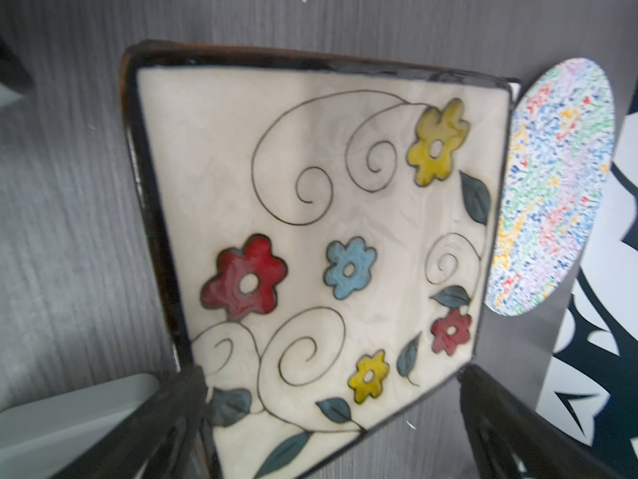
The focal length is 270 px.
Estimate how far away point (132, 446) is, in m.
0.06
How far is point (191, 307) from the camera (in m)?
0.11
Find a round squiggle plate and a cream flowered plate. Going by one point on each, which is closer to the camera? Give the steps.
Round squiggle plate: pixel (549, 187), depth ≈ 29.3 cm
Cream flowered plate: pixel (330, 248), depth ≈ 14.2 cm
Compare the depths: 14.2 < 29.3
Closer: cream flowered plate
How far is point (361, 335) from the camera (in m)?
0.17
